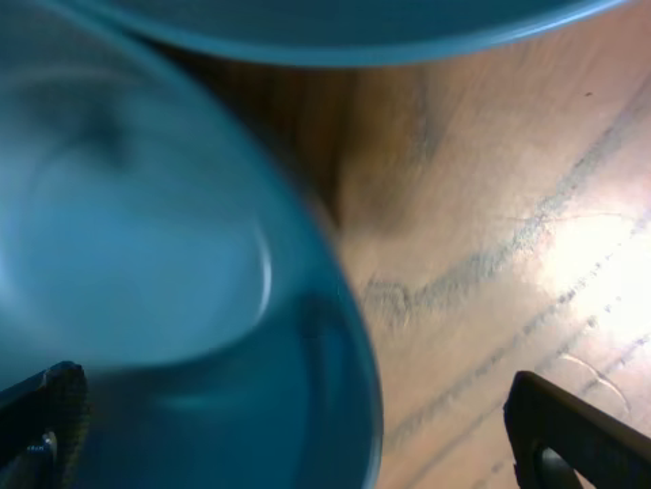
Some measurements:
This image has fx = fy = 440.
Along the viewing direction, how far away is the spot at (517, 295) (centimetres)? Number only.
13.5

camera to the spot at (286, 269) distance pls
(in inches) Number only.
5.3

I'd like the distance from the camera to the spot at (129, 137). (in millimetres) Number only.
122

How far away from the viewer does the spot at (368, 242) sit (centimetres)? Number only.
13.4

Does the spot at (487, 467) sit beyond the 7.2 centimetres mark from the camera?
yes

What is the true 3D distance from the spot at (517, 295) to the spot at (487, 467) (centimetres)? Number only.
7.2

